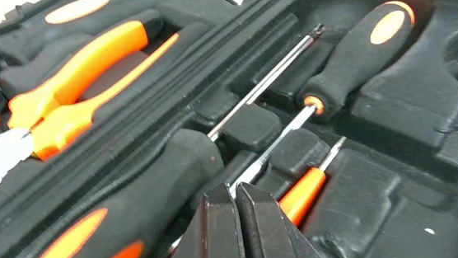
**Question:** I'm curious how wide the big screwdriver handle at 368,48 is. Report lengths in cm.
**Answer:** 2.2 cm.

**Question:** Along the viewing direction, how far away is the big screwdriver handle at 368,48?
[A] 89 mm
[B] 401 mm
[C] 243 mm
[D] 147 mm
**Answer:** D

